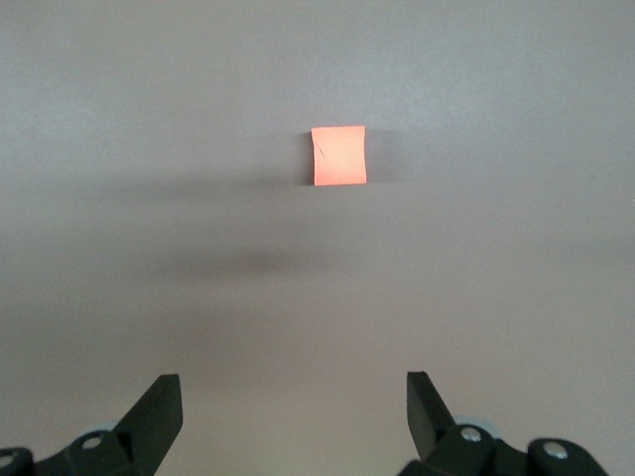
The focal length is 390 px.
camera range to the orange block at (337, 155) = 43.4 centimetres
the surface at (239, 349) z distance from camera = 54.8 centimetres
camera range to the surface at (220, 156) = 48.3 centimetres
